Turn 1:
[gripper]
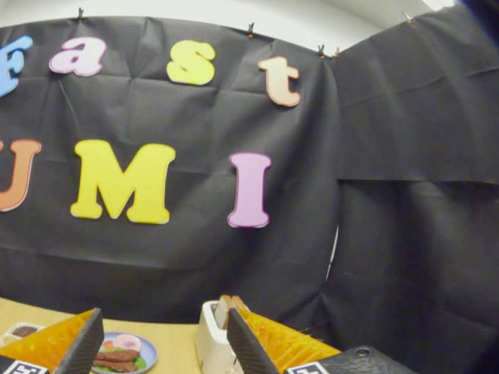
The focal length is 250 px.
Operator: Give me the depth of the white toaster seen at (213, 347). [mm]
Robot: The depth is 434 millimetres.
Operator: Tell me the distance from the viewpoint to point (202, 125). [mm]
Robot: Roughly 894 millimetres from the viewpoint.
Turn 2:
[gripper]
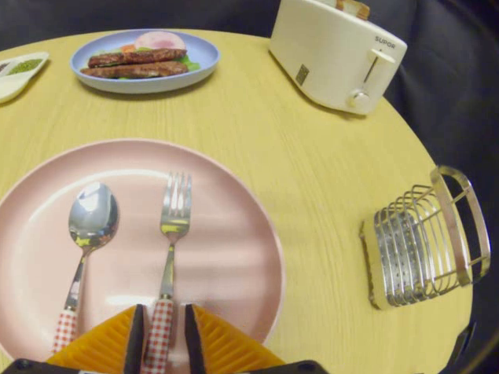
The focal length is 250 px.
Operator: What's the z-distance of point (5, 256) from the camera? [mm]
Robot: It's 103 millimetres away.
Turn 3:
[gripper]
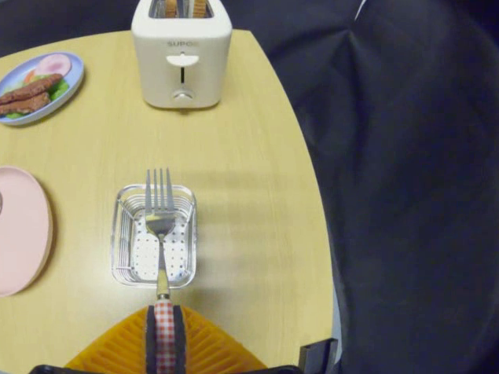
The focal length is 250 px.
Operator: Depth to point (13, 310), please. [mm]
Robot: Looks like 185 millimetres.
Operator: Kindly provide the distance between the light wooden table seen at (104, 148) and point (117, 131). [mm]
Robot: I'd say 38 millimetres.
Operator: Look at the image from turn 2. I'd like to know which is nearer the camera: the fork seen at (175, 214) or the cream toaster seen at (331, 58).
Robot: Going with the fork.
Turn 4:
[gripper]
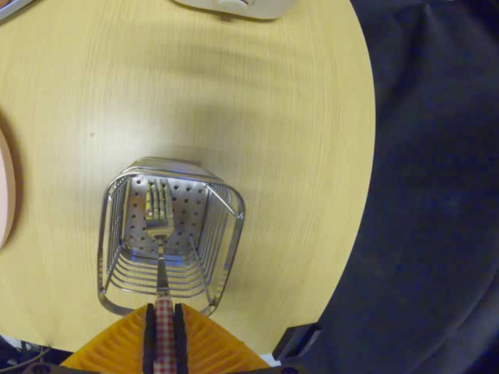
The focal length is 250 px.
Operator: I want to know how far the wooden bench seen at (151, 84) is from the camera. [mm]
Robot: Approximately 202 millimetres.
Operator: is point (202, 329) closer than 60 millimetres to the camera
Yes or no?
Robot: No
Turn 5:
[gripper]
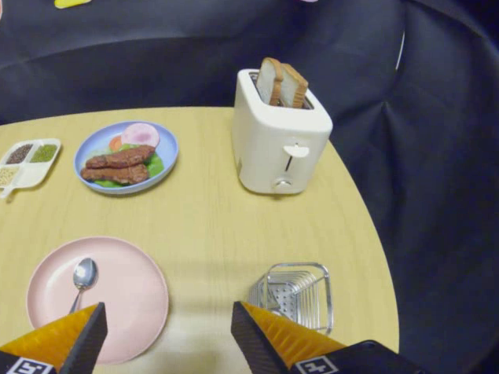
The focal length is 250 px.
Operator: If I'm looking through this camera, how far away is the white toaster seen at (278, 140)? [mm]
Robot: That's 345 millimetres.
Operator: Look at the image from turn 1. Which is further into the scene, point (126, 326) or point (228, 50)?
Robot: Point (228, 50) is further away.
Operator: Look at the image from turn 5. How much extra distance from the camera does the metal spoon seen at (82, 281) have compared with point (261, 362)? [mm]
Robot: My estimate is 182 millimetres.
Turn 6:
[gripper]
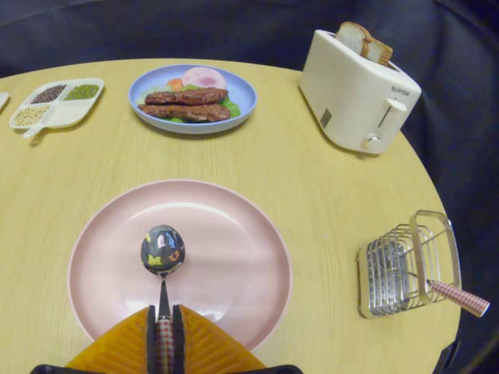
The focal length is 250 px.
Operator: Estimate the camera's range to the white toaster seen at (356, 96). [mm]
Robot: Roughly 313 millimetres from the viewpoint.
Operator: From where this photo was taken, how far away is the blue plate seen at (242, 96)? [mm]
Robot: I'd say 414 millimetres.
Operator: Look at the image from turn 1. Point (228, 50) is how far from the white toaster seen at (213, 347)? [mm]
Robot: It's about 1218 millimetres.
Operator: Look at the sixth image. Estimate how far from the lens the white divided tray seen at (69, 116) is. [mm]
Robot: 301 millimetres.
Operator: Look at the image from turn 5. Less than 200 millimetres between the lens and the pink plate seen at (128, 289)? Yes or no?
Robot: No
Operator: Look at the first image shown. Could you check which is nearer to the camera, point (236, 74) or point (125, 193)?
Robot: Point (125, 193), it seems.
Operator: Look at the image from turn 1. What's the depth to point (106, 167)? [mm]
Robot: Roughly 737 millimetres from the viewpoint.
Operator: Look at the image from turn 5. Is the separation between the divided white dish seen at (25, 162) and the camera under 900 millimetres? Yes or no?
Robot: Yes
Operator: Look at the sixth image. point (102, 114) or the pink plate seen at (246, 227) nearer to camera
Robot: The nearer one is the pink plate seen at (246, 227).
